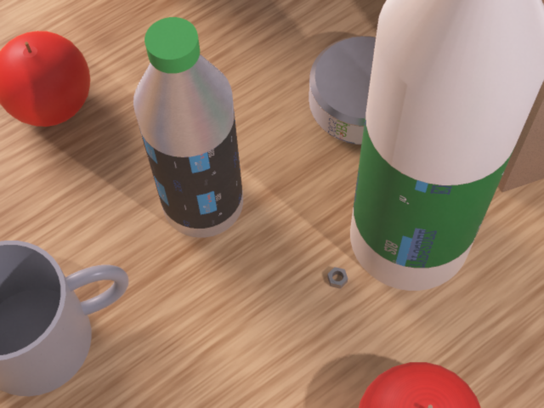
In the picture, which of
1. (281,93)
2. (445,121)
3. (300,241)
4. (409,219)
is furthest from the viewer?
(281,93)

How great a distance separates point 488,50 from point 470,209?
0.142 metres

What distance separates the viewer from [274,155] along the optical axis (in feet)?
2.210

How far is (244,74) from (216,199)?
0.154 m

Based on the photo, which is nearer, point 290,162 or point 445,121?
point 445,121

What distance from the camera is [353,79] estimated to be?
2.176ft

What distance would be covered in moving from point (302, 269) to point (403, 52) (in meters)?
0.247

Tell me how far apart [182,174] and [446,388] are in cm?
21.1

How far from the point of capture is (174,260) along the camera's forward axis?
63.4cm

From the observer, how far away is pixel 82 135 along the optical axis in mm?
686

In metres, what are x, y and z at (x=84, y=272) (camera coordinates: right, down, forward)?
(-0.120, 0.044, 0.555)

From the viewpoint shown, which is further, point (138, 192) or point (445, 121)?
point (138, 192)

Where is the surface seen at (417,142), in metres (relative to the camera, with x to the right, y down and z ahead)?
(0.076, -0.032, 0.453)

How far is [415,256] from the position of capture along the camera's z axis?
0.567 metres

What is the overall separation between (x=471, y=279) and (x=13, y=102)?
0.360m

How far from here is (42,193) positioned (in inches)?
26.08

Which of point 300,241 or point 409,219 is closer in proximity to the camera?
point 409,219

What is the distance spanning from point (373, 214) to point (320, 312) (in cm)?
9.8

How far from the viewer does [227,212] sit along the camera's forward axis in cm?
62.4

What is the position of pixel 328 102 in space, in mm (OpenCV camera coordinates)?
(43, -77, 654)

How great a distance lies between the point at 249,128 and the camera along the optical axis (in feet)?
2.250

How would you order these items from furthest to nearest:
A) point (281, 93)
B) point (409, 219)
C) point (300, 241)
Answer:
1. point (281, 93)
2. point (300, 241)
3. point (409, 219)

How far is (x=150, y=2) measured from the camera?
2.454 ft
